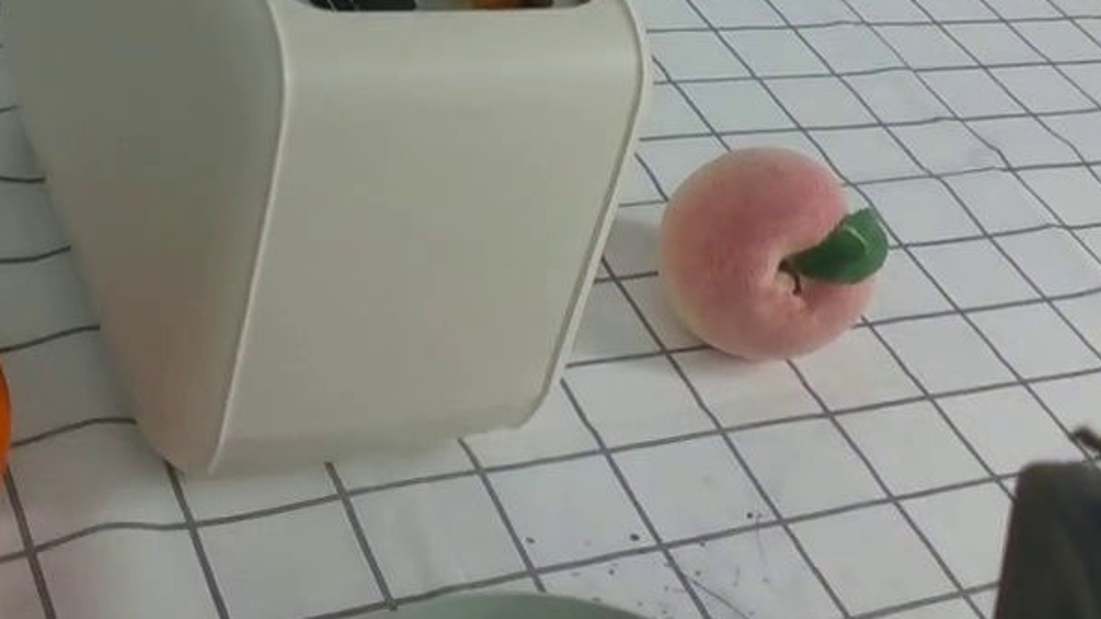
Operator: In this image, is the peach narrower than 6 in?
Robot: Yes.
